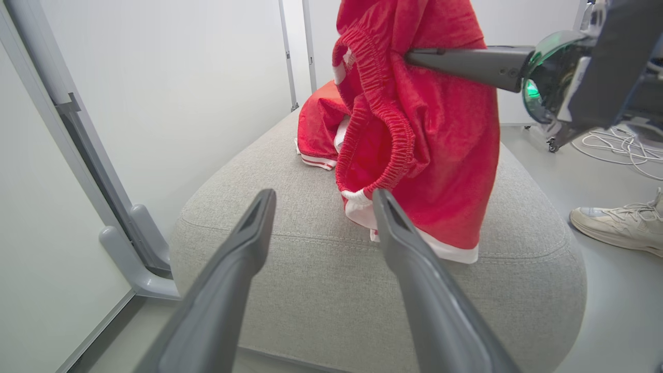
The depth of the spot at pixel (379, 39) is 0.181 m.
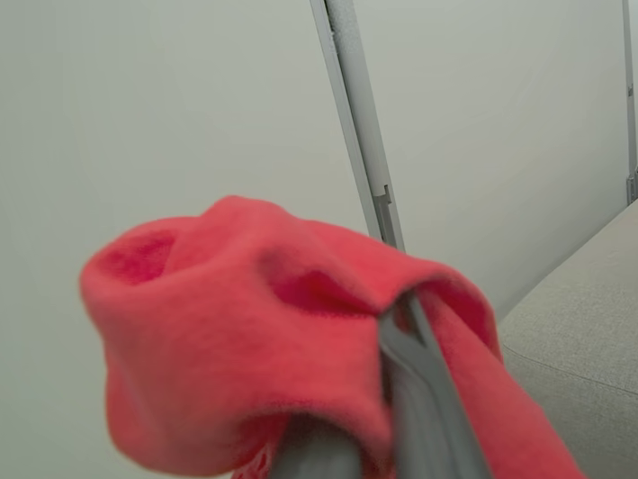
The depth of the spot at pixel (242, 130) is 0.600 m.
